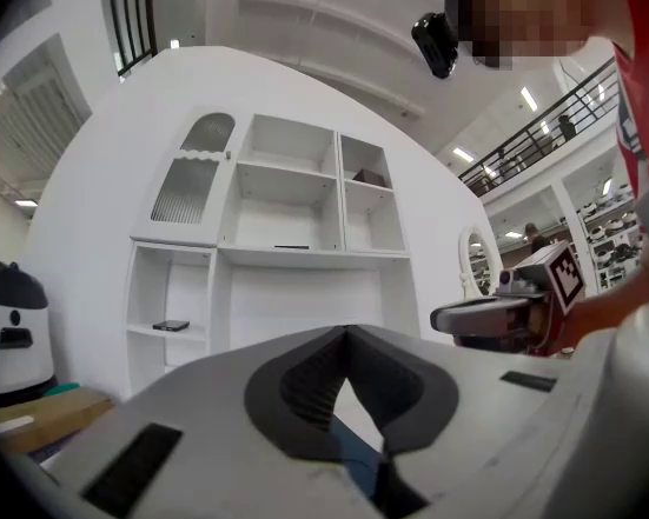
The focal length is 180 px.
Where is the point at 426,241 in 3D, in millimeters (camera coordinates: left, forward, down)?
(-672, 1064, -108)

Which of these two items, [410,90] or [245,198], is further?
[410,90]

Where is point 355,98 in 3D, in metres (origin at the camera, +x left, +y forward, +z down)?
(-0.764, 3.438, -4.082)

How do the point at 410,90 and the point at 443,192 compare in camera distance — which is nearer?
the point at 443,192

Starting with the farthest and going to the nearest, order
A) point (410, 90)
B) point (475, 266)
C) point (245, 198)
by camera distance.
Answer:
1. point (410, 90)
2. point (475, 266)
3. point (245, 198)

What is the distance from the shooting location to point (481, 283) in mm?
1182

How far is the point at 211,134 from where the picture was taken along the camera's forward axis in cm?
52.3

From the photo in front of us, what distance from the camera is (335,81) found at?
3.012 metres

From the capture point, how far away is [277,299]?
0.718 m

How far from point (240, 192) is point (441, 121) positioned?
238.99 inches

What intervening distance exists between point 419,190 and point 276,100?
4.193 ft

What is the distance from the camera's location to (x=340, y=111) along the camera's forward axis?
1.165 meters

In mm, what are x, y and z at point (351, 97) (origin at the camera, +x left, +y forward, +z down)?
(-667, 3400, -4074)

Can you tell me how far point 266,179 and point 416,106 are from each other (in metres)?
5.613

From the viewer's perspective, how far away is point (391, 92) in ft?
10.797

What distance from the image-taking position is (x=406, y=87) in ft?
10.185

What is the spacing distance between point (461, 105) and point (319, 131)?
565.9cm

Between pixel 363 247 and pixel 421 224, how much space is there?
1.683 ft

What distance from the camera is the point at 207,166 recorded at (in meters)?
0.496

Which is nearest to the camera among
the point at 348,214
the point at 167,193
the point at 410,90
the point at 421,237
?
the point at 167,193

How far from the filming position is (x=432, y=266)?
102.8 centimetres

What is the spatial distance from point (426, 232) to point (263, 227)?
1.019m

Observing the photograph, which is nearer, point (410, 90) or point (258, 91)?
point (258, 91)
